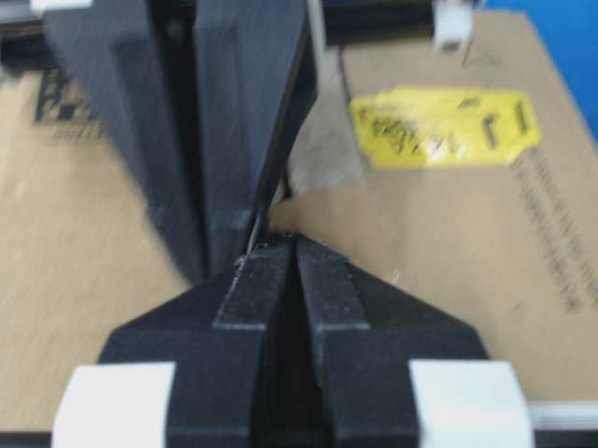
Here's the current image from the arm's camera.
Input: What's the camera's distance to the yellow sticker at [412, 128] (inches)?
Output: About 7.7in from the camera.
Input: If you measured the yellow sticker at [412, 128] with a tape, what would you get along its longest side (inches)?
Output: I'd say 2.4in.
